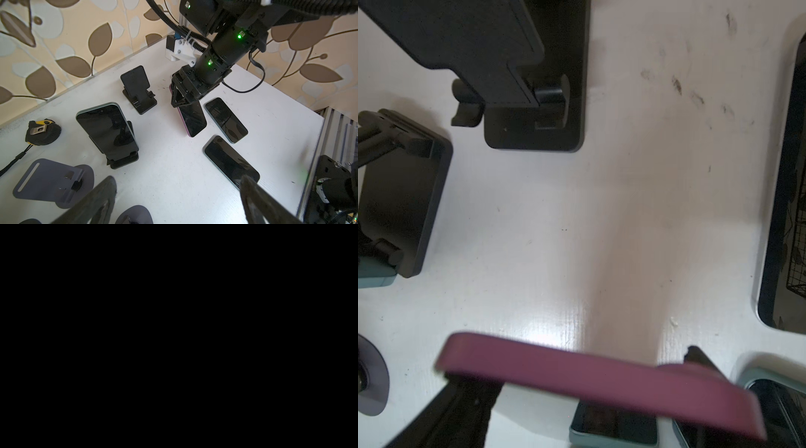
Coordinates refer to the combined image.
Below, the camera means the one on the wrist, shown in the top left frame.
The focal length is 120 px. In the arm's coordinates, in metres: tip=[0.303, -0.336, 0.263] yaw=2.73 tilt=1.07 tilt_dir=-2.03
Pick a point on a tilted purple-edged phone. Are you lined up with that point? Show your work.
Tilted purple-edged phone: pixel (194, 118)
Where the gripper would land, going straight down: (170, 197)
Offset right in the picture ≈ 0.060 m
Offset up in the picture ≈ 0.170 m
Picture right, in the arm's axes = (cos(yaw), sin(yaw)) = (cos(2.73), sin(2.73)) = (-0.916, 0.400)
Picture up, in the arm's axes = (-sin(yaw), cos(yaw)) = (-0.400, -0.916)
Move = offset right × picture right + offset up × picture up = 0.060 × (-0.916, 0.400) + 0.170 × (-0.400, -0.916) = (-0.123, -0.132) m
Goal = tip + move = (0.303, -0.336) + (-0.123, -0.132) = (0.180, -0.468) m
Distance to move = √((-0.123)² + (-0.132)²) = 0.180 m
Lined up (within 0.02 m)? 0.180 ≥ 0.02, so no
